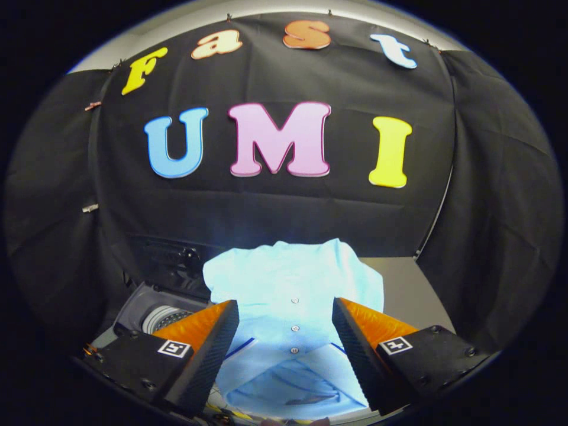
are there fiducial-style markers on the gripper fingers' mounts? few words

Yes, one each side.

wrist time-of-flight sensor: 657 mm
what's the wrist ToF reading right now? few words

657 mm

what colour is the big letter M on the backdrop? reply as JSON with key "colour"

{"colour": "pink"}

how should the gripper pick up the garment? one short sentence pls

Pinch a fold of the fabric gently and lift slowly, keeping clear of the buttons.

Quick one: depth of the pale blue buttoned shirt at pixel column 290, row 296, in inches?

10.4

